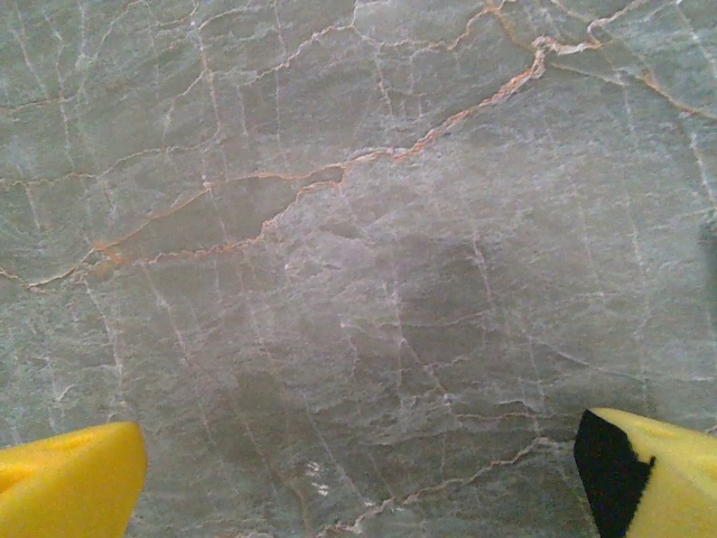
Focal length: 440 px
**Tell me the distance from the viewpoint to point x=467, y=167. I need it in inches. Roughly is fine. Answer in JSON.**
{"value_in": 4}

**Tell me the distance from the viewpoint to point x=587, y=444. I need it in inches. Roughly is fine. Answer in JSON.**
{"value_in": 4}

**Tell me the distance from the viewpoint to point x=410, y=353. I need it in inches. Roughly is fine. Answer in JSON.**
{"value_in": 4}

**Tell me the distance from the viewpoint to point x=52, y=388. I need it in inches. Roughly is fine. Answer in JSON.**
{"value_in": 5}

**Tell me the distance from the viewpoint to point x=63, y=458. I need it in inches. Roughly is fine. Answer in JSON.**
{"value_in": 3}

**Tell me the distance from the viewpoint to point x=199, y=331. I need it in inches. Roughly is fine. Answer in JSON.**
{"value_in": 5}

